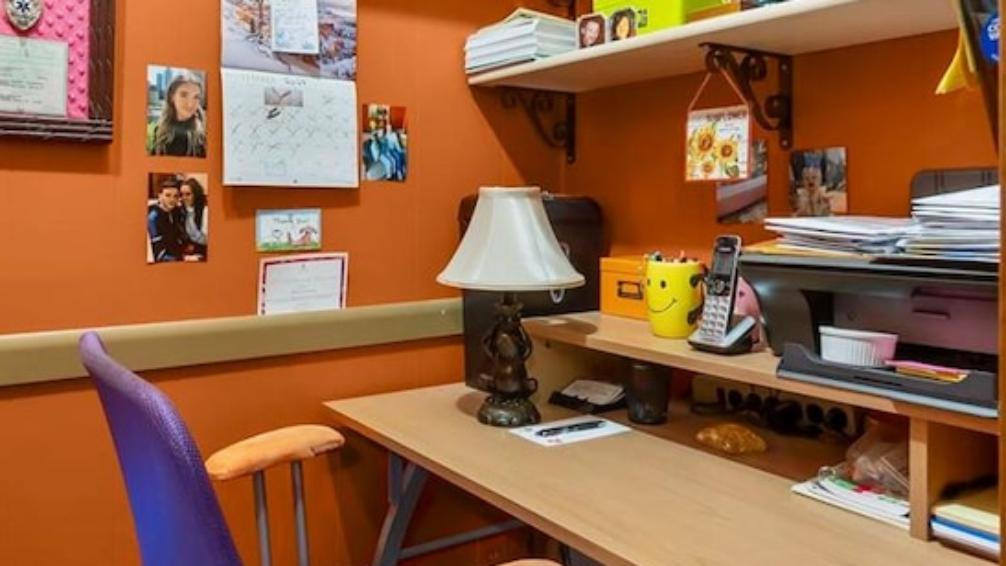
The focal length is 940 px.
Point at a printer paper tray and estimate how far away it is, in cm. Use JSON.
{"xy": [896, 383], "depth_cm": 123.1}
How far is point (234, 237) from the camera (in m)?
1.734
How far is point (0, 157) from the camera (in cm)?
151.6
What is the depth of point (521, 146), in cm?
216.5
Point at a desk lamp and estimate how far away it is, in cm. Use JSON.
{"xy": [506, 271], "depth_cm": 162.6}
